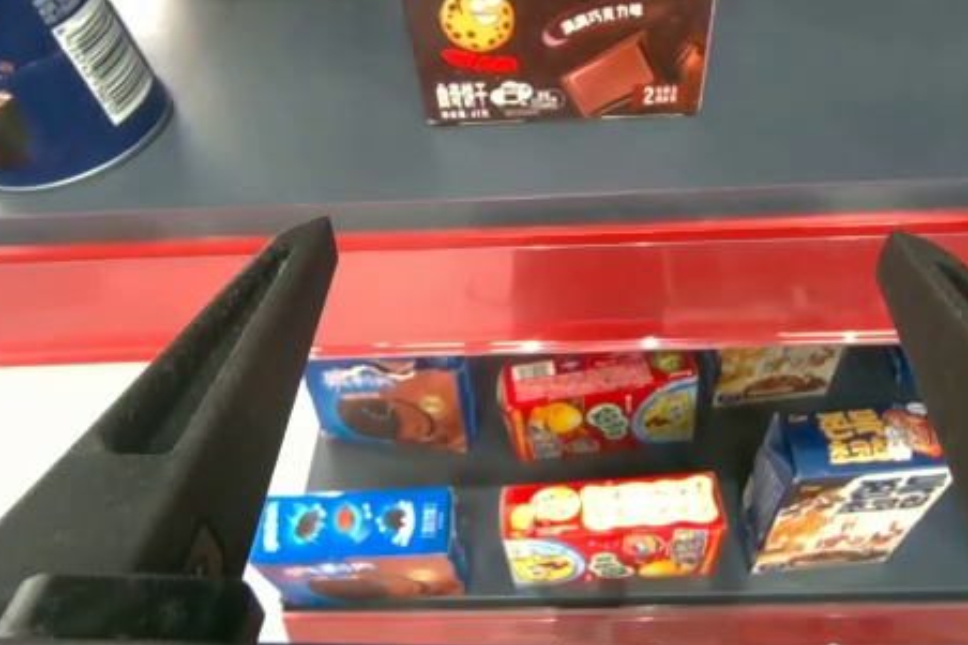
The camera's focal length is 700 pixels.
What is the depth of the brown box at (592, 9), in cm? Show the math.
Actual size ≈ 8.8 cm
Endpoints: (407, 9), (712, 9)
Size in the image = 712 − 407 = 305 px
Depth = focal length × actual size ÷ size in the image = 700 × 8.8 ÷ 305 = 20.2 cm
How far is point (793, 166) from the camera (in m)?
0.213
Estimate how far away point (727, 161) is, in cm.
21.6
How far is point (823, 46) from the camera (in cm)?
25.3
